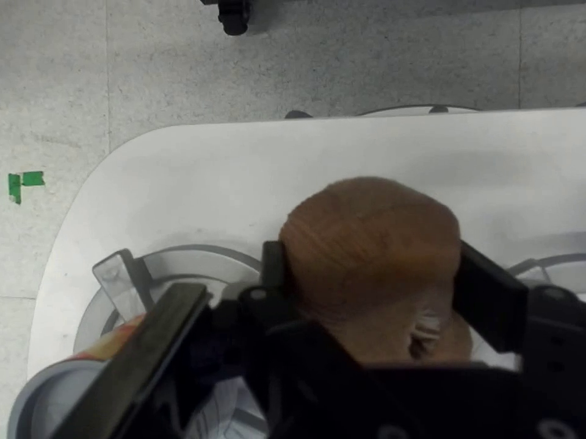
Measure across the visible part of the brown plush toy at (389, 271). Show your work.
Real span ≈ 5.6 cm
Endpoints: (291, 282), (458, 264)
Span in pixels = √((458 - 291)² + (282 - 264)²) = 168 px
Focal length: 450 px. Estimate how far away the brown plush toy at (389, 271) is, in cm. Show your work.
Depth = focal length · real span / span in pixels = 450 · 5.6 / 168 = 15.0 cm
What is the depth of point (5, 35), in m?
0.774
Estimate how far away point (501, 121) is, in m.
0.193
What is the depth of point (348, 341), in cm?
14.7
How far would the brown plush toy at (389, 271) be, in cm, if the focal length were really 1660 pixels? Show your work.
Depth = focal length · real span / span in pixels = 1660 · 5.6 / 168 = 55.3 cm
